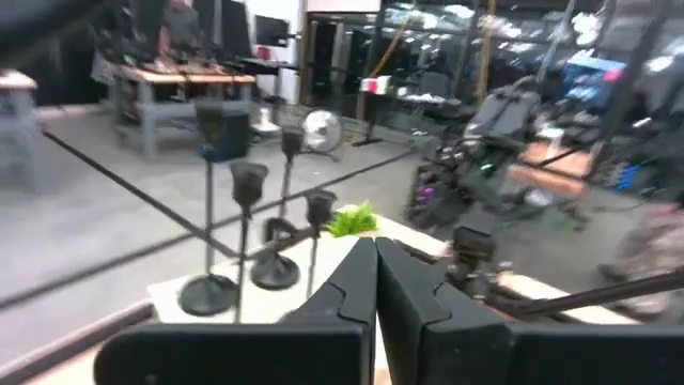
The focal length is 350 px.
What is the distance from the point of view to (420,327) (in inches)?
2.47

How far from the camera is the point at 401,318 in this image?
0.248 ft

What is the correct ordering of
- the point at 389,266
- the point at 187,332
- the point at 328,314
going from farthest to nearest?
the point at 389,266 > the point at 328,314 > the point at 187,332

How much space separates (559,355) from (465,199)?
54.7 cm

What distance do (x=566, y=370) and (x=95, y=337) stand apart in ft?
2.069

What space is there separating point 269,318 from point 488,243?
366 mm

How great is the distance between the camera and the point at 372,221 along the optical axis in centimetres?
73.4

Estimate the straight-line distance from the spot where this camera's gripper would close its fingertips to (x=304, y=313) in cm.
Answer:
5.0

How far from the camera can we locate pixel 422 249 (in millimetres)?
801

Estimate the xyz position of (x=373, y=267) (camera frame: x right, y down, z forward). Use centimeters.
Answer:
(0.7, 1.7, 8.3)

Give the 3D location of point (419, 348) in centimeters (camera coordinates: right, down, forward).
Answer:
(1.4, 2.8, 6.4)

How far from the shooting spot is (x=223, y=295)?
400 mm

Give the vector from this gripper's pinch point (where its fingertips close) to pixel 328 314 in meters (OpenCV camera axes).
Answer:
(-0.013, 0.001, -0.049)

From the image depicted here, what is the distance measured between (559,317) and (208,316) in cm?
71.1

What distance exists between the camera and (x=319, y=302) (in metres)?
0.067

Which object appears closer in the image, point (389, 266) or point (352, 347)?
point (352, 347)

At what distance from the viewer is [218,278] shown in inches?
16.29

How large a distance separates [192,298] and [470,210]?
42.4 cm

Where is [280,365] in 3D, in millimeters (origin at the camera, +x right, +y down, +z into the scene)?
(-7, 18, 36)

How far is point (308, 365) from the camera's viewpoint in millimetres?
36

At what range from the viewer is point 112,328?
516mm

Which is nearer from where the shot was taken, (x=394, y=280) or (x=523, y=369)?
(x=523, y=369)

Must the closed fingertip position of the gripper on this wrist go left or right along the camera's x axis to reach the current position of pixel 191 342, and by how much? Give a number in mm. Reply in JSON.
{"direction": "left", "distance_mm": 26}

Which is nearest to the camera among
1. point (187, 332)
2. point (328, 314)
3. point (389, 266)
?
point (187, 332)

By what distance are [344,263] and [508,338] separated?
53mm
